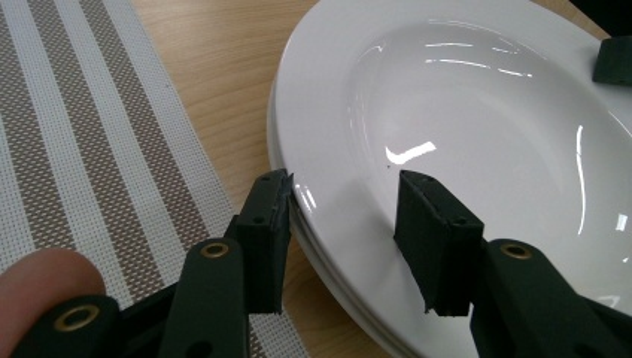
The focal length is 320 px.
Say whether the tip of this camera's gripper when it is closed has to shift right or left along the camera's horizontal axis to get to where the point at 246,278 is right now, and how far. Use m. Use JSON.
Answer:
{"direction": "left", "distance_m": 0.025}

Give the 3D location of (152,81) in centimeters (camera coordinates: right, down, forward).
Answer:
(-8.5, -5.1, 16.6)

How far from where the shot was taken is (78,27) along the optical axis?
170 mm

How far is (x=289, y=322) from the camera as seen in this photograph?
12.8 centimetres

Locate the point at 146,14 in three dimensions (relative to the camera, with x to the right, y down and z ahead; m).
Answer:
(-0.100, -0.097, 0.189)

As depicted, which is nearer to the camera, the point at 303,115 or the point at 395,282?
the point at 395,282

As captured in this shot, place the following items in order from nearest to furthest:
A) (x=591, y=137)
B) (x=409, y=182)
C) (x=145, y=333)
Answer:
(x=145, y=333)
(x=409, y=182)
(x=591, y=137)

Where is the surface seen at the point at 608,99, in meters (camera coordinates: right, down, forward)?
(0.161, -0.044, 0.177)

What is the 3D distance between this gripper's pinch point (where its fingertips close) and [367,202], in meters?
0.016

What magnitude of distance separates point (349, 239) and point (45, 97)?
153 mm

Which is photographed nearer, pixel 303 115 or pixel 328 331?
pixel 303 115

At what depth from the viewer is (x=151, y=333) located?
0.059 meters

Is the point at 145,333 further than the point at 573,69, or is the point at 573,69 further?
the point at 573,69

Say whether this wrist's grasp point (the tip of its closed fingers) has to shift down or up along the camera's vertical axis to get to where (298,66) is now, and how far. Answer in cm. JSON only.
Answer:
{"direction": "up", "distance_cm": 5.0}

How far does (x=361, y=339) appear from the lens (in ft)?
0.435

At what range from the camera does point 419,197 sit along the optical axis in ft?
0.262

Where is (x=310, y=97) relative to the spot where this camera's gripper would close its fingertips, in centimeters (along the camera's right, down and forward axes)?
(-1.1, -3.6, 0.1)

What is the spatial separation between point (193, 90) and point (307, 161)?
104mm

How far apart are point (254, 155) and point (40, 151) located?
88 mm

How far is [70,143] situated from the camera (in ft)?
0.456

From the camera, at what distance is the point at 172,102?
16.4cm

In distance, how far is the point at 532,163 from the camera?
18.1cm

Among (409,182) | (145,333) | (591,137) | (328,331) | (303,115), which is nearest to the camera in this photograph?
(145,333)

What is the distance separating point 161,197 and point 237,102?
0.066 metres

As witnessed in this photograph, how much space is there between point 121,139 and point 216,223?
0.059 meters

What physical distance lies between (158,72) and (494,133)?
188 mm

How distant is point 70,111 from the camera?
14.6cm
